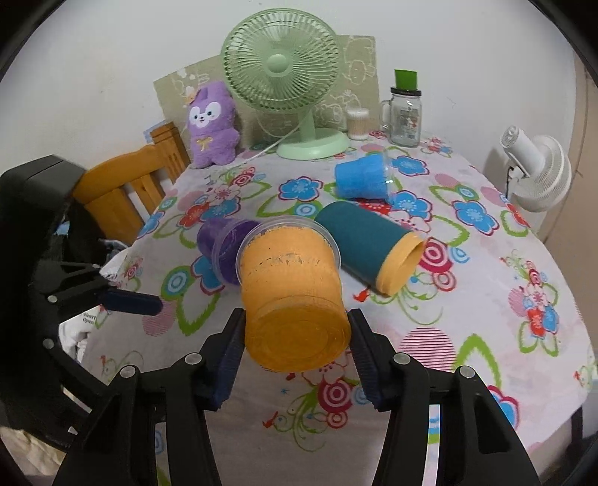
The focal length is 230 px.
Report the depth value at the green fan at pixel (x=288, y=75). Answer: 0.296 m.
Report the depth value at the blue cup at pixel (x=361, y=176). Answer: 0.287 m.
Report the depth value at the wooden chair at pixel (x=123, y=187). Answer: 0.631 m.
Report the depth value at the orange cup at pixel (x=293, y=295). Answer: 0.105 m.
